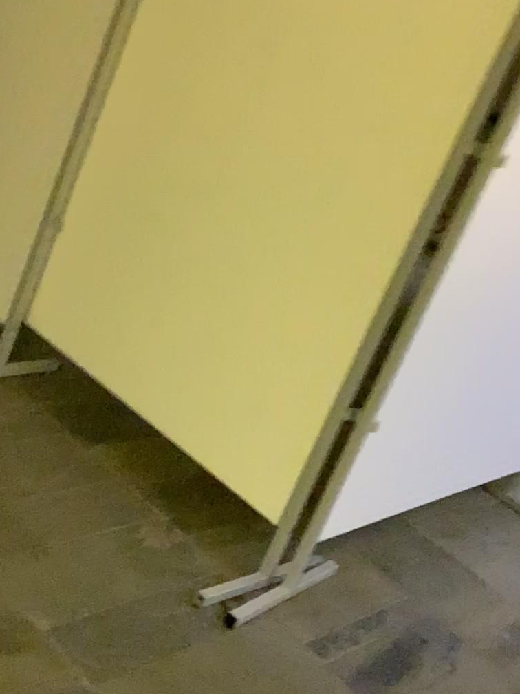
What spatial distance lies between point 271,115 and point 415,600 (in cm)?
118

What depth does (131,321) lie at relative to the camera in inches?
103

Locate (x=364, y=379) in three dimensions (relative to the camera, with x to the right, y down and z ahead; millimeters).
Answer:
(212, 64, 2229)

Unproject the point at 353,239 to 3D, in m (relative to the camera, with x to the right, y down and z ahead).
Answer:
(0.19, -0.22, 2.23)

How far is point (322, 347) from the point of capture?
2.29 metres

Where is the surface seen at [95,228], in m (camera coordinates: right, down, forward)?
(-0.40, -0.29, 2.66)

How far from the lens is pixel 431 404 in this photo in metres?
2.49

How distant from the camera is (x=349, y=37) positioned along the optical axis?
2211 mm

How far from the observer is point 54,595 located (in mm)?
2105

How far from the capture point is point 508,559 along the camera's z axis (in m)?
3.01

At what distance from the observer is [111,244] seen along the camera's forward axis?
8.64 feet

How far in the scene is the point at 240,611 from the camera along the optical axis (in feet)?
7.50

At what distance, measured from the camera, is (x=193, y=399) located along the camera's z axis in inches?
98.5
